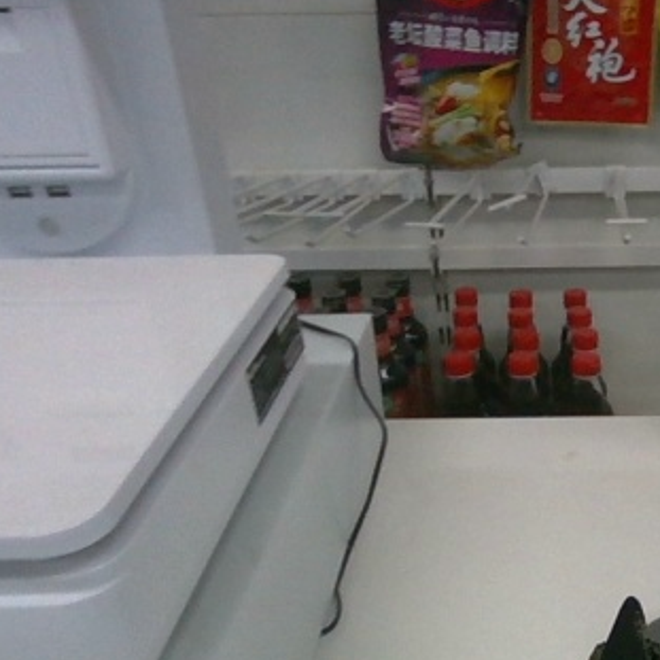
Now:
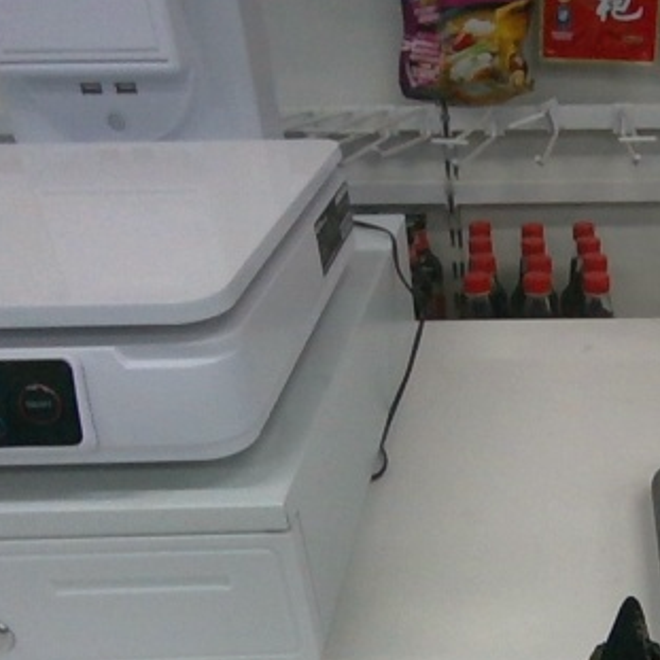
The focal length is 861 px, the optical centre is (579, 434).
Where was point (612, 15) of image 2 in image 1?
[603, 77]
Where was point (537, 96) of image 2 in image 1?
[525, 159]
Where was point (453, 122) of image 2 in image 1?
[437, 185]
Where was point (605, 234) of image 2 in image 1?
[598, 300]
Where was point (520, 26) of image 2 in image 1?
[506, 89]
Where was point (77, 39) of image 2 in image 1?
[0, 143]
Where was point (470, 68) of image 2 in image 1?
[453, 133]
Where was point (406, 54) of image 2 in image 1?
[387, 116]
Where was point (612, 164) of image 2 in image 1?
[605, 228]
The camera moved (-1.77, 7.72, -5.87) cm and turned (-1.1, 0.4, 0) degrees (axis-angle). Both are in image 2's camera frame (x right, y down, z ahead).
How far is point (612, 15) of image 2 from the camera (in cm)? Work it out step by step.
Match in image 1: (603, 77)
Lens distortion: small
Without the rotation = (603, 77) rotated by (1.1, -0.4, 0) degrees = (597, 58)
Shift in y = 58 - 15 = 43 px
Pixels from centre = 58 - 434 = -376 px
Depth = (focal length * move down - pixels from centre * move ahead) / shift = (861 * 7.72 - (-376) * (-5.87)) / 43 = (6646.92 - 2207.12) / 43 = 4439.8 / 43 = 103.3 cm
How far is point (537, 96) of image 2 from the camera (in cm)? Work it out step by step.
Match in image 1: (525, 159)
Lens distortion: small
Without the rotation = (525, 159) rotated by (1.1, -0.4, 0) degrees = (519, 141)
Shift in y = 141 - 96 = 45 px
Pixels from centre = 141 - 434 = -293 px
Depth = (focal length * move down - pixels from centre * move ahead) / shift = (861 * 7.72 - (-293) * (-5.87)) / 45 = (6646.92 - 1719.91) / 45 = 4927.01 / 45 = 109.5 cm
